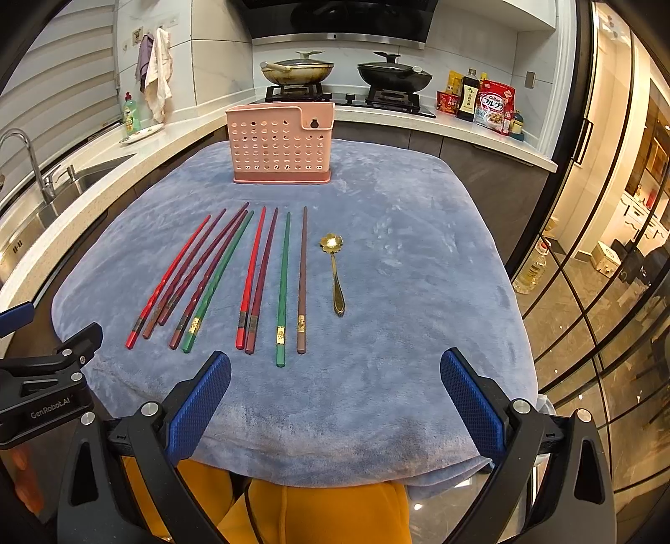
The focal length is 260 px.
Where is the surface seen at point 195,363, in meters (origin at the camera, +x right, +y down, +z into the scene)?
(-0.132, 0.077, 0.209)

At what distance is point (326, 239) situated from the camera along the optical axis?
1.070 ft

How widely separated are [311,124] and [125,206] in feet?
1.523

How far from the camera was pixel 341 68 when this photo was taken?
1032mm

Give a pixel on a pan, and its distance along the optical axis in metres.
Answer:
[297,69], 0.769 metres

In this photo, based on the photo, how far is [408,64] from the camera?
0.965 m

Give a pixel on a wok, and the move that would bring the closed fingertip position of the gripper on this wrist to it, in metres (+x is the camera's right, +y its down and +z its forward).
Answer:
[394,73], offset (0.217, -0.826, 0.606)

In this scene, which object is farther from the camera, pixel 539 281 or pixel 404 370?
pixel 539 281

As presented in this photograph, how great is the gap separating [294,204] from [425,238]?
0.208 meters

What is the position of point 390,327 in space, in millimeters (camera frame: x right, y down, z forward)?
(53, 46, 253)

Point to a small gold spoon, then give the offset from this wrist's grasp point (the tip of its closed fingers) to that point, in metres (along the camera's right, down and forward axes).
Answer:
[335, 272], offset (-0.003, -0.046, 0.169)

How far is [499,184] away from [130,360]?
1.180 meters

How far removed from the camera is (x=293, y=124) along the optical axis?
363 millimetres

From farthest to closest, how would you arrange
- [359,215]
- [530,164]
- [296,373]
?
1. [530,164]
2. [359,215]
3. [296,373]

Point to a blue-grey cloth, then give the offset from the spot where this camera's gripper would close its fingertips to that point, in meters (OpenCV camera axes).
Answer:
(398, 335), offset (0.059, 0.017, 0.118)

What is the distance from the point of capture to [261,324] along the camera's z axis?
24.6 centimetres

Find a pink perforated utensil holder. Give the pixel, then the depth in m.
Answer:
[281, 142], 0.388 m

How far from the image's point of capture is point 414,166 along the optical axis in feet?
1.784

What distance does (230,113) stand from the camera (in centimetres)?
34.5

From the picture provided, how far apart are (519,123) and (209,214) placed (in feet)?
4.235

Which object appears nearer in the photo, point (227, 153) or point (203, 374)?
point (203, 374)

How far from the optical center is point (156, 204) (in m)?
0.397
